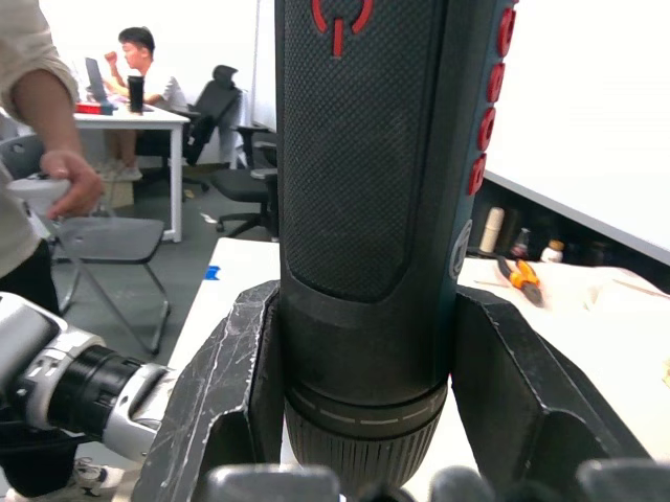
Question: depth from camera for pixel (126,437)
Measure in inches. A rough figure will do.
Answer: 10 inches

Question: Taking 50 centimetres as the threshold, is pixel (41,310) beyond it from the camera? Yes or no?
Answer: no

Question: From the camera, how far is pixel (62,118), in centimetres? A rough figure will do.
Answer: 57 centimetres

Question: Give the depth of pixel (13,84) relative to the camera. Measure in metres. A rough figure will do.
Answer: 0.55 metres

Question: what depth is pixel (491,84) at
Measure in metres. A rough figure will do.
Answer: 0.06 metres

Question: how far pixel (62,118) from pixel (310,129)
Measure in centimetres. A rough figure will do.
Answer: 66 centimetres

